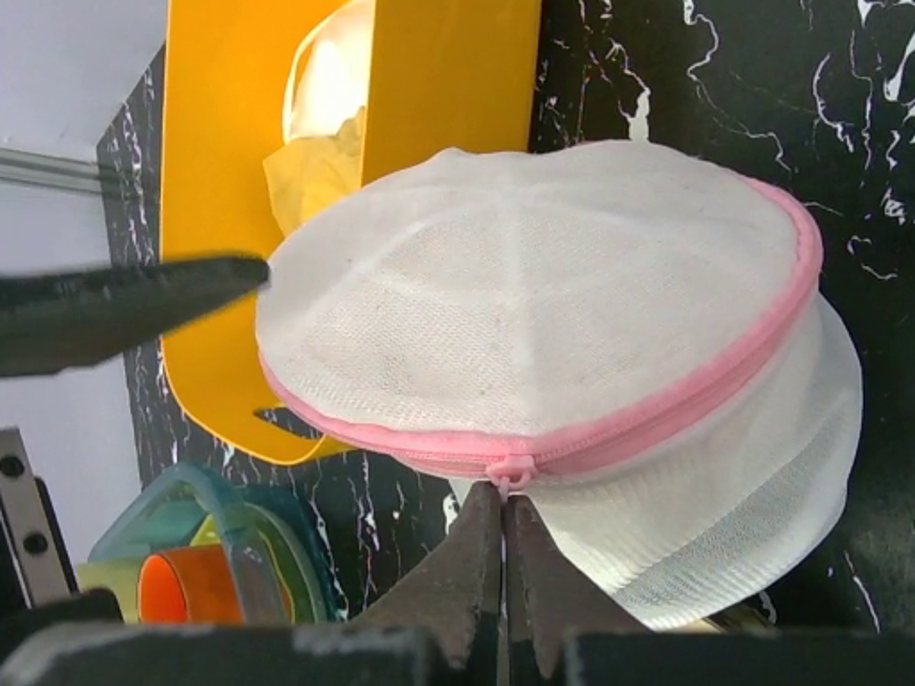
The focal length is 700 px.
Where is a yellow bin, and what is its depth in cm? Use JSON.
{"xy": [456, 41], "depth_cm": 31.3}
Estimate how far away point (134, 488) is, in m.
0.838
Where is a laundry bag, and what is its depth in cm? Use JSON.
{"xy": [596, 329], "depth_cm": 15.7}
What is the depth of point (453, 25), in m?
0.310
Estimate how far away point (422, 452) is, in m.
0.147
